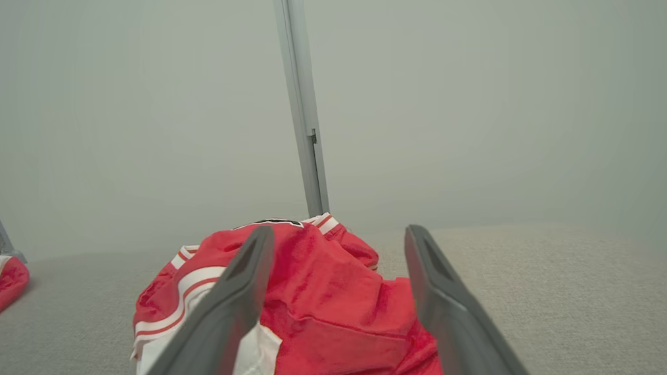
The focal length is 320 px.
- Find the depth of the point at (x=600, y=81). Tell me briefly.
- The point at (x=600, y=81) sits about 65.1 cm away.
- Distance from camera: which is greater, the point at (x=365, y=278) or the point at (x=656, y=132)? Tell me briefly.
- The point at (x=656, y=132) is further.
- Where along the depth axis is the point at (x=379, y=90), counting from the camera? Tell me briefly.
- Close to 71.9 cm.
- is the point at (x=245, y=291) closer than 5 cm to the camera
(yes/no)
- No.
